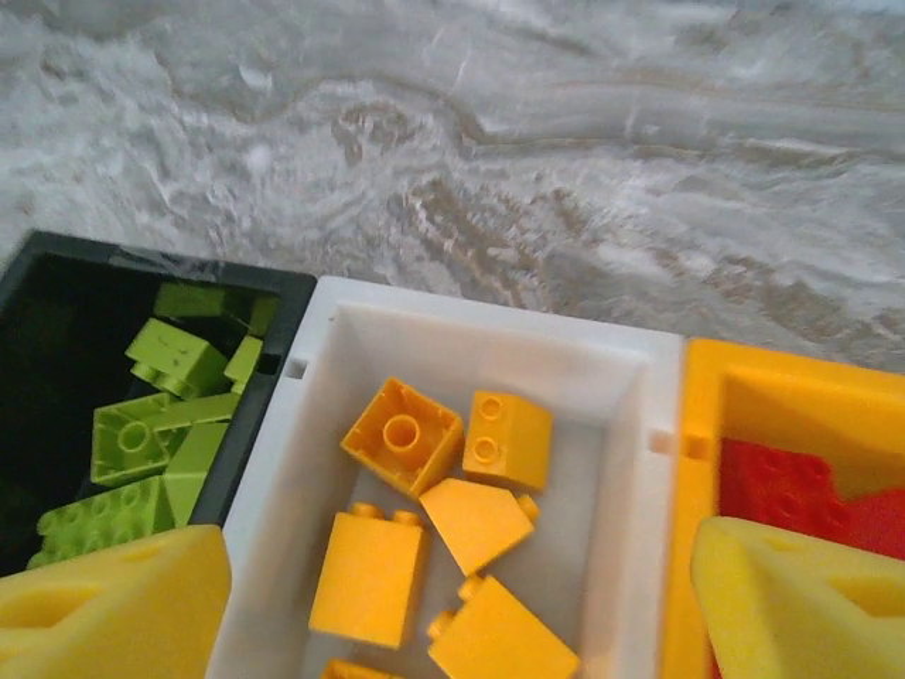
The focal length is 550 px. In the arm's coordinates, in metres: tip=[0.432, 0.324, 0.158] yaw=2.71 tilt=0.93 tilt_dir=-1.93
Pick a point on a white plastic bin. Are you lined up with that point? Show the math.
White plastic bin: at (481, 309)
Where the gripper would land if lowered straight down: (492, 588)
Gap right in the image ≈ 0.003 m
Gap up in the image ≈ 0.080 m
Image right, in the arm's axes = (cos(yaw), sin(yaw)) = (cos(2.71), sin(2.71)) = (-0.908, 0.418)
Image up, in the arm's axes = (-sin(yaw), cos(yaw)) = (-0.418, -0.908)
Move = gap right · image right + gap up · image up = 0.003 · (-0.908, 0.418) + 0.080 · (-0.418, -0.908) = (-0.036, -0.071) m
Goal = tip + move = (0.432, 0.324) + (-0.036, -0.071) = (0.396, 0.253) m
Length of the move = √((-0.036)² + (-0.071)²) = 0.080 m
Lined up (within 0.02 m)? 0.080 ≥ 0.02, so no
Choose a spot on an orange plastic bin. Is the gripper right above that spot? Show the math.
Orange plastic bin: at (792, 382)
Where the gripper would land if lowered straight down: (492, 588)
Gap right in the image ≈ 0.091 m
Gap up in the image ≈ 0.049 m
Image right, in the arm's axes = (cos(yaw), sin(yaw)) = (cos(2.71), sin(2.71)) = (-0.908, 0.418)
Image up, in the arm's axes = (-sin(yaw), cos(yaw)) = (-0.418, -0.908)
Move = gap right · image right + gap up · image up = 0.091 · (-0.908, 0.418) + 0.049 · (-0.418, -0.908) = (-0.103, -0.006) m
Goal = tip + move = (0.432, 0.324) + (-0.103, -0.006) = (0.329, 0.318) m
Length of the move = √((-0.103)² + (-0.006)²) = 0.103 m
Lined up (within 0.02 m)? 0.103 ≥ 0.02, so no
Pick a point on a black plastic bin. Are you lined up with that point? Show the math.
Black plastic bin: at (156, 259)
Where the gripper would land if lowered straight down: (492, 588)
Gap right in the image ≈ -0.113 m
Gap up in the image ≈ 0.107 m
Image right, in the arm's axes = (cos(yaw), sin(yaw)) = (cos(2.71), sin(2.71)) = (-0.908, 0.418)
Image up, in the arm's axes = (-sin(yaw), cos(yaw)) = (-0.418, -0.908)
Move = gap right · image right + gap up · image up = -0.113 · (-0.908, 0.418) + 0.107 · (-0.418, -0.908) = (0.058, -0.144) m
Goal = tip + move = (0.432, 0.324) + (0.058, -0.144) = (0.490, 0.180) m
Length of the move = √(0.058² + (-0.144)²) = 0.155 m
Lined up (within 0.02 m)? 0.155 ≥ 0.02, so no
